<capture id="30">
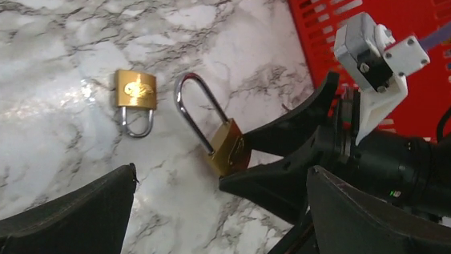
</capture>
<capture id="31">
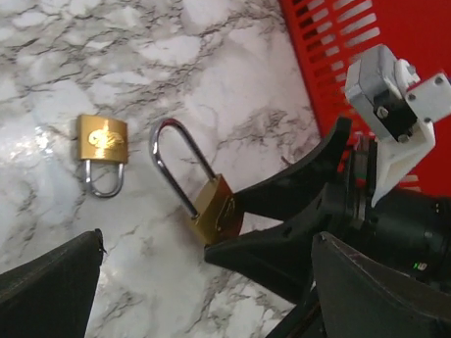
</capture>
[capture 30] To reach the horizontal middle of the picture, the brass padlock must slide right.
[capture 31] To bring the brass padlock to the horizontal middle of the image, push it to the right.
